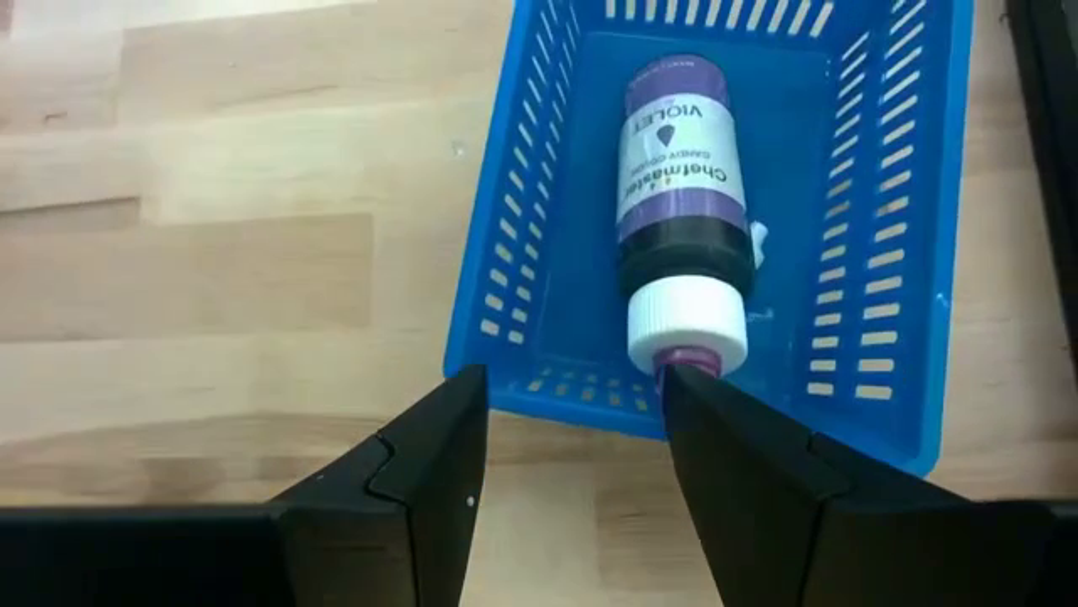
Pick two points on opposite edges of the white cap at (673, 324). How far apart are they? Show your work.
Actual size ≈ 2.8 cm
Opposite edges: (629, 324), (745, 324)
Size in the image = 745 - 629 = 116 px
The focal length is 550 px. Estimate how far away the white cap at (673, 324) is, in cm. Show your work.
Distance = focal length * actual size / size in the image = 550 * 2.8 / 116 = 13.3 cm
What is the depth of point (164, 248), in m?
0.22
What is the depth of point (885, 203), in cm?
15.1
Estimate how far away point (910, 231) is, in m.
0.14
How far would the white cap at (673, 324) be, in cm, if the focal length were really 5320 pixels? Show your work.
Distance = focal length * actual size / size in the image = 5320 * 2.8 / 116 = 128.4 cm
